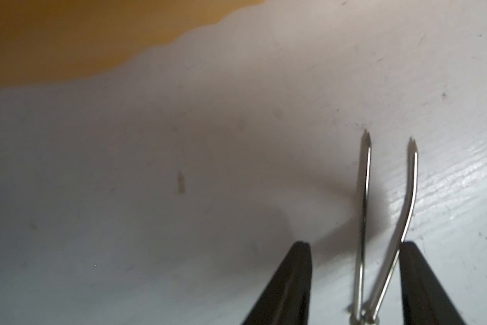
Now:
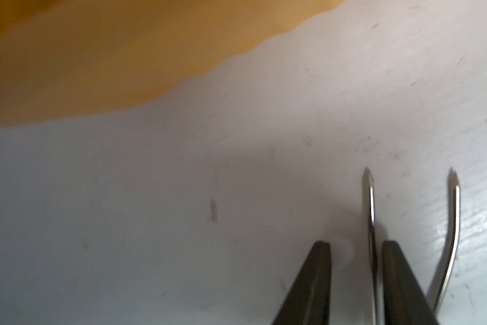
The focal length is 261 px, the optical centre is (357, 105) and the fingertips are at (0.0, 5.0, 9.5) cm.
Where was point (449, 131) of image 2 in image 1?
[410, 104]
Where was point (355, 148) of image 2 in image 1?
[324, 120]
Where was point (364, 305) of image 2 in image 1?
[350, 248]
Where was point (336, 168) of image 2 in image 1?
[306, 139]
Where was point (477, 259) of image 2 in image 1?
[430, 214]
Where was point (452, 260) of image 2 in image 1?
[409, 216]
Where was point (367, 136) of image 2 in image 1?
[336, 108]
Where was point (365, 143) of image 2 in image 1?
[334, 115]
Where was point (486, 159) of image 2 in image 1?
[441, 128]
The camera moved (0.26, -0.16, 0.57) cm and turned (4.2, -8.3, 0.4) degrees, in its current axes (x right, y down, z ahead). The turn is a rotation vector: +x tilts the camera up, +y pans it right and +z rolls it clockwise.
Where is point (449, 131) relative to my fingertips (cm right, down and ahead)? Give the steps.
Match in image 1: (410, 104)
Lens distortion: small
Corrected for the turn = (410, 104) rotated by (-4.2, 8.3, -0.4) degrees = (451, 123)
Parallax in y = 123 - 131 = -8 px, too small to triangulate
Depth by eye: about 8.7 cm
Right of the camera = (x - centre x) * depth / focal length = (449 - 357) * 8.7 / 261 = 3.1 cm
Down from the camera = (y - centre y) * depth / focal length = (131 - 105) * 8.7 / 261 = 0.9 cm
From the fingertips = (right, down, depth) - fingertips = (3.1, 0.9, 8.7) - (0.0, 5.0, 9.5) = (3.1, -4.1, -0.8) cm
Between the fingers? no
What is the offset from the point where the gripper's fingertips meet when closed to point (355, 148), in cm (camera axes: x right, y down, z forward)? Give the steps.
Match in image 1: (324, 120)
Lens distortion: small
Corrected for the turn = (324, 120) rotated by (-4.2, 8.3, -0.4) degrees = (362, 139)
Parallax in y = 139 - 148 = -9 px, too small to triangulate
Depth by eye: about 8.7 cm
Right of the camera = (x - centre x) * depth / focal length = (355 - 357) * 8.7 / 261 = -0.1 cm
Down from the camera = (y - centre y) * depth / focal length = (148 - 105) * 8.7 / 261 = 1.4 cm
From the fingertips = (right, down, depth) - fingertips = (-0.1, 1.4, 8.7) - (0.0, 5.0, 9.5) = (-0.1, -3.6, -0.8) cm
Between the fingers? no
